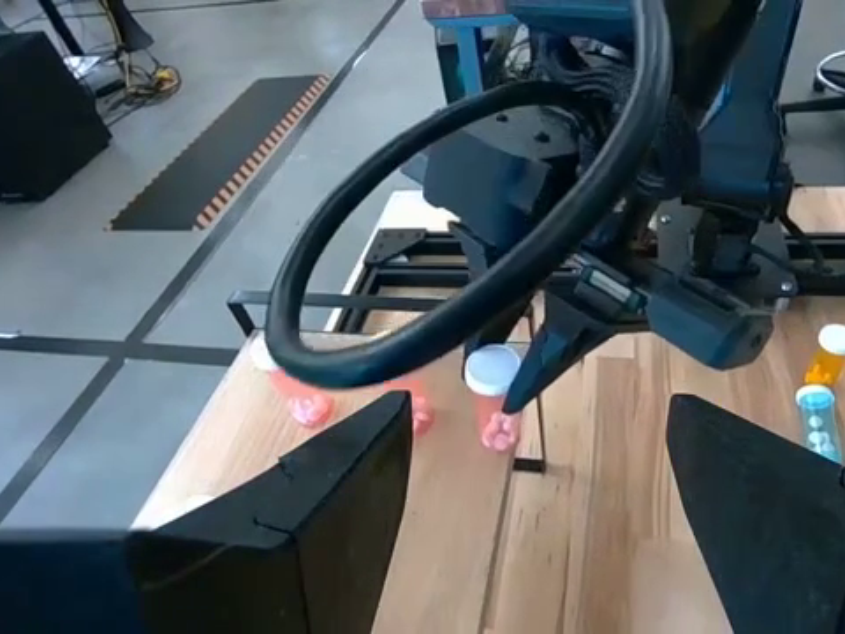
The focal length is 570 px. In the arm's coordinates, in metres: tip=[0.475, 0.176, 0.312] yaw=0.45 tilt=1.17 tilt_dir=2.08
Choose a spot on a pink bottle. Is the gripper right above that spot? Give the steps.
Pink bottle: at (493, 360)
Going straight down, the gripper lands: below the image
Gap right in the image ≈ -0.031 m
Gap up in the image ≈ 0.127 m
Image right, in the arm's axes = (cos(yaw), sin(yaw)) = (cos(0.45), sin(0.45)) = (0.900, 0.435)
Image up, in the arm's axes = (-sin(yaw), cos(yaw)) = (-0.435, 0.900)
Move = gap right · image right + gap up · image up = -0.031 · (0.900, 0.435) + 0.127 · (-0.435, 0.900) = (-0.083, 0.101) m
Goal = tip + move = (0.475, 0.176) + (-0.083, 0.101) = (0.392, 0.277) m
Length of the move = √((-0.083)² + 0.101²) = 0.131 m
Lined up (within 0.02 m)? 0.131 ≥ 0.02, so no
